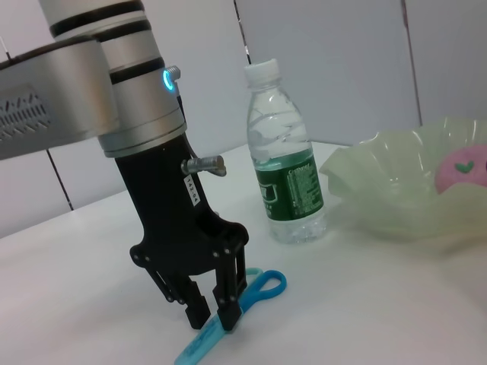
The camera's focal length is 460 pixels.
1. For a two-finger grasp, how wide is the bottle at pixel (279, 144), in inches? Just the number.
2.2
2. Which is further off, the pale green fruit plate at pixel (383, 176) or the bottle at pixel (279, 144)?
pale green fruit plate
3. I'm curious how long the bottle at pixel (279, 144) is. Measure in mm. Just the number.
174
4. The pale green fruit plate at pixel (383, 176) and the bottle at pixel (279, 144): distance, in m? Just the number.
0.156
